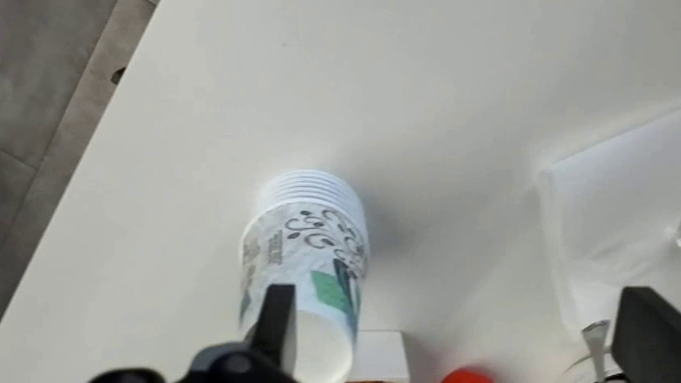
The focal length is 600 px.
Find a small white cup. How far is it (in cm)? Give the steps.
Pixel: (305, 237)
Opposite edges: (242, 273), (359, 285)
Size in pixels = sqrt((359 - 242)**2 + (285 - 273)**2) = 118 px
Physical size ~ 6.8 cm
Distance from the camera = focal length * physical size / size in pixels = 600 * 6.8 / 118 = 34.6 cm
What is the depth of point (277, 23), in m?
0.40
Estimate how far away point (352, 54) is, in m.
0.41
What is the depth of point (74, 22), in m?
1.19
